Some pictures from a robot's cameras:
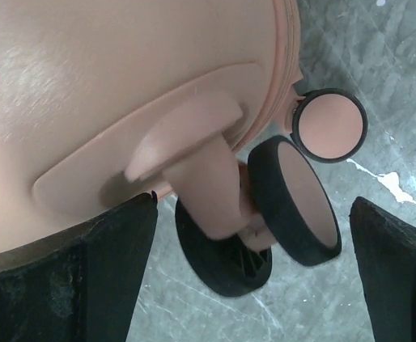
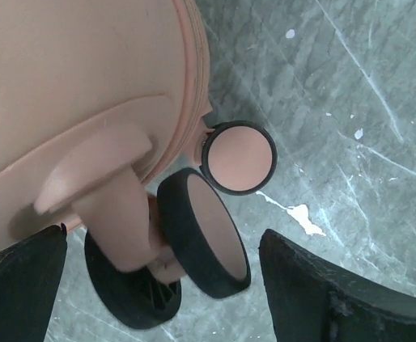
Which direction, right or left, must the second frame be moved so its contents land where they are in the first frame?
right
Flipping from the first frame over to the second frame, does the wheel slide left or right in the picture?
left
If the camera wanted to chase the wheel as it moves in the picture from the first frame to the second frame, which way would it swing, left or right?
left
